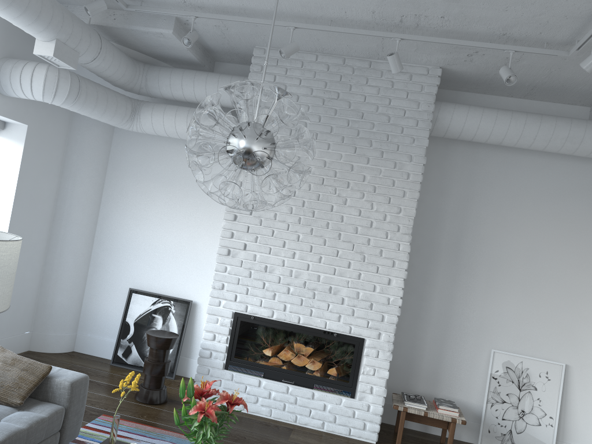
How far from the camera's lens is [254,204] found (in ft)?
6.98

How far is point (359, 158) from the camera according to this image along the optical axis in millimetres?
4413

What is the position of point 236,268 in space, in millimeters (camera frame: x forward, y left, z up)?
(4541, 525, -412)

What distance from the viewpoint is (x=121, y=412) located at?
4019 millimetres

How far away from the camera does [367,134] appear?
4410 mm

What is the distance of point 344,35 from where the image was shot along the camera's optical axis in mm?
4048

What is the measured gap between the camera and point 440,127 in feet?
14.7

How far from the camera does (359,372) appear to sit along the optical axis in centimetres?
434

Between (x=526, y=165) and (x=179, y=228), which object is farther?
(x=179, y=228)

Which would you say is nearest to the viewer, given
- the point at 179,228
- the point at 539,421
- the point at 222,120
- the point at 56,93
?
the point at 222,120

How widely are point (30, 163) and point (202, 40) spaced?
1946mm

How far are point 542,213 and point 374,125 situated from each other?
178cm

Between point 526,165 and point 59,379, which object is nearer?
point 59,379

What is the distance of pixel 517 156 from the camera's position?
478 cm

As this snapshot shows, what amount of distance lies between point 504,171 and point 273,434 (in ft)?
10.2

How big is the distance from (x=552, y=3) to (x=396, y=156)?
1.65m

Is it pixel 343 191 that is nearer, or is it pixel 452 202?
pixel 343 191

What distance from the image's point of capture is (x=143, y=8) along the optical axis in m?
4.04

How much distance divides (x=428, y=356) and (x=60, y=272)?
3724 mm

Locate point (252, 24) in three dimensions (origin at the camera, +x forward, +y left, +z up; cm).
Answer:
(415, 35, 160)

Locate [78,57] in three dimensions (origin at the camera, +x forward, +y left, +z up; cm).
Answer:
(406, 172, 130)

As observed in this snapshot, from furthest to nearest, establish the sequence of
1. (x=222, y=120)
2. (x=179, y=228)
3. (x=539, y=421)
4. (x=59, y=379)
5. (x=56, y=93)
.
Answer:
1. (x=179, y=228)
2. (x=539, y=421)
3. (x=56, y=93)
4. (x=59, y=379)
5. (x=222, y=120)

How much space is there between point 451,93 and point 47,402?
418cm
